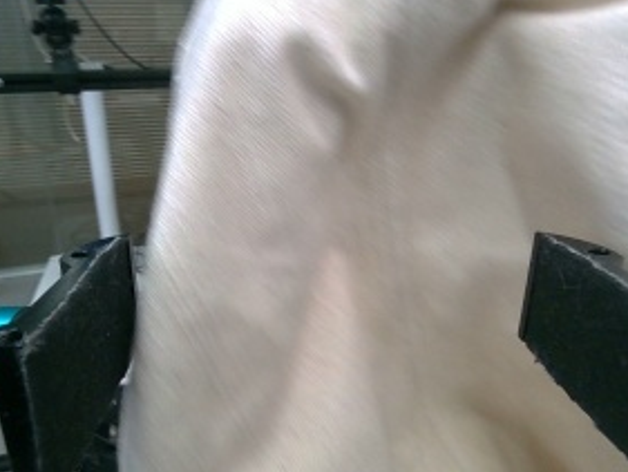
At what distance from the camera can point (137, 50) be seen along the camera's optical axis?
2.037 metres

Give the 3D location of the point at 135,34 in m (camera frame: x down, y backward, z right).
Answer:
(-0.855, -2.015, -0.760)

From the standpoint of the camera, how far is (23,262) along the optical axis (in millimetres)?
2399

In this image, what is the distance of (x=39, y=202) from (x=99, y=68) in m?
1.700

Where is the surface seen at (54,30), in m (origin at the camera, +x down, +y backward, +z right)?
(-0.368, -0.835, -0.463)

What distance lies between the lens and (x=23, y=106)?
2.184 m

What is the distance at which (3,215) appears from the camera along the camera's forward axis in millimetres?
2297

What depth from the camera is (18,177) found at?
89.34 inches

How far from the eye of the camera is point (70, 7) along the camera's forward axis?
1040 mm

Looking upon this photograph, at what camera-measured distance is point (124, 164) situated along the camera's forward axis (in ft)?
7.658

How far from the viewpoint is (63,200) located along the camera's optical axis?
2.370m

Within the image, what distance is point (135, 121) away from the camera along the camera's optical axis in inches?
90.09

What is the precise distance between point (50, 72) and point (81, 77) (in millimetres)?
56

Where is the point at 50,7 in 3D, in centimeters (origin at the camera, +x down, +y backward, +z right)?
(-39.3, -80.5, -45.4)

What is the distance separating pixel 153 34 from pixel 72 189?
34.75 inches
